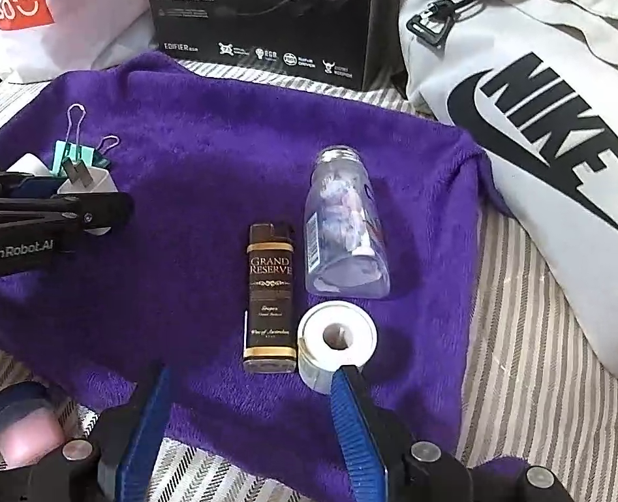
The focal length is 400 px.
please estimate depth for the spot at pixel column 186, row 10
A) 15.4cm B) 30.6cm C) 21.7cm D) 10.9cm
B
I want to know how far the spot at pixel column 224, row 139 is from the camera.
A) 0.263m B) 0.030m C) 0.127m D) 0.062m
A
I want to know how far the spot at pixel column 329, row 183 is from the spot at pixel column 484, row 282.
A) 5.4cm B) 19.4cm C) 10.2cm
C
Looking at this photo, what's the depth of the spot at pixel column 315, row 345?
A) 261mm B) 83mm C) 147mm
C
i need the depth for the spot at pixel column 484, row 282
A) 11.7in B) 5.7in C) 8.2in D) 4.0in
C
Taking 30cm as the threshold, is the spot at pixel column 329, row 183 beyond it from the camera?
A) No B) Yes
A
